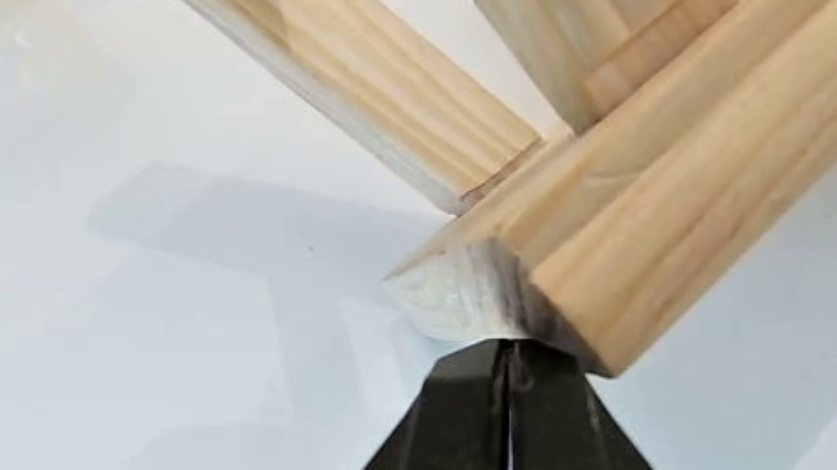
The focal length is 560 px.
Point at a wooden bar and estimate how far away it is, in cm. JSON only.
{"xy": [591, 250], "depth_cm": 8.1}
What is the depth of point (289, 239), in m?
0.233
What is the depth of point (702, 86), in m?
0.092
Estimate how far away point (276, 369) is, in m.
0.203
